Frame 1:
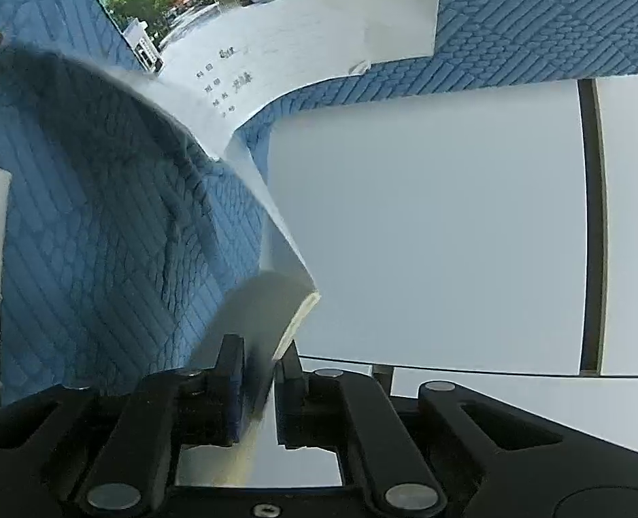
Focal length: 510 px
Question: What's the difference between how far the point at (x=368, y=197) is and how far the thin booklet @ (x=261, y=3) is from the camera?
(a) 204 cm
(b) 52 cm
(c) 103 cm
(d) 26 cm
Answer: d

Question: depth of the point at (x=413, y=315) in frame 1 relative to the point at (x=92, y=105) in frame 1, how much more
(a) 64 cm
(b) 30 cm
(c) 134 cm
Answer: b

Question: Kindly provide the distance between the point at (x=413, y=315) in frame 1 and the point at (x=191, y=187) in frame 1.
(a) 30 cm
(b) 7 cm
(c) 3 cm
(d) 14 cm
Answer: a

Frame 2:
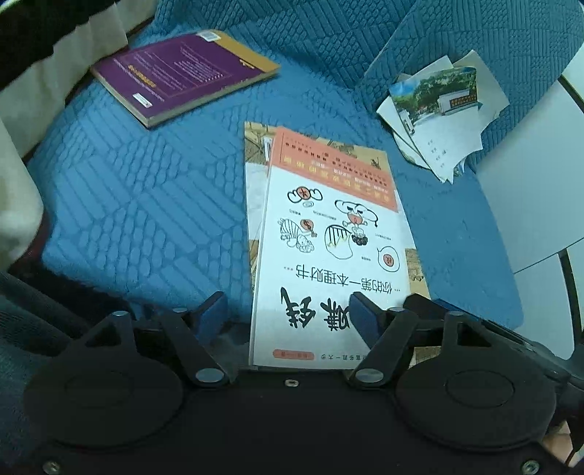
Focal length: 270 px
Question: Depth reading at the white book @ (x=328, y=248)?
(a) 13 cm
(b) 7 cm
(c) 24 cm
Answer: c

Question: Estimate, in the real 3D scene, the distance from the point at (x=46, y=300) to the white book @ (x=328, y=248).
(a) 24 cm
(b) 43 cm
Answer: a

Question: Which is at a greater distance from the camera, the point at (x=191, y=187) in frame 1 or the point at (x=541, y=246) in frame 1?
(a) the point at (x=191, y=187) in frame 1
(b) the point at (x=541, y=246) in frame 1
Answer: b

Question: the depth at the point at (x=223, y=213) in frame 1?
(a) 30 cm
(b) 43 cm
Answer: b

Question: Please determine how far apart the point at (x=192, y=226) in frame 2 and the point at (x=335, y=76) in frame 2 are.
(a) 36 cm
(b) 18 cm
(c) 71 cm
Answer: a

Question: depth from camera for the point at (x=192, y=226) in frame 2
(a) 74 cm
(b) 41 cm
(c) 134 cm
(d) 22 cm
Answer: d

